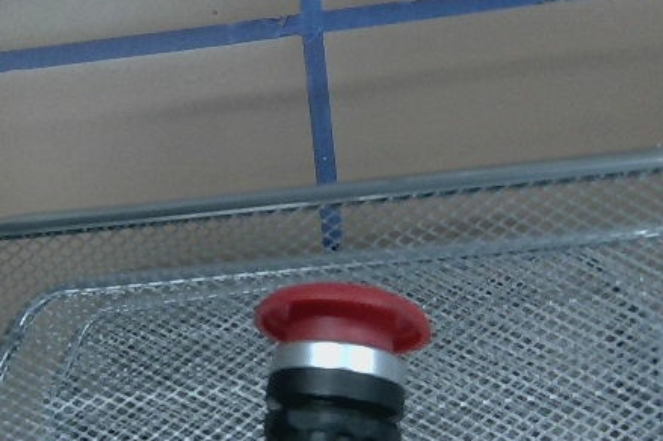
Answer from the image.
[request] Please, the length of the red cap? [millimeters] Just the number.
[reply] 36
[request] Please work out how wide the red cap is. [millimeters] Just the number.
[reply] 12
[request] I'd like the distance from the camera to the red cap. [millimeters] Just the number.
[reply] 146
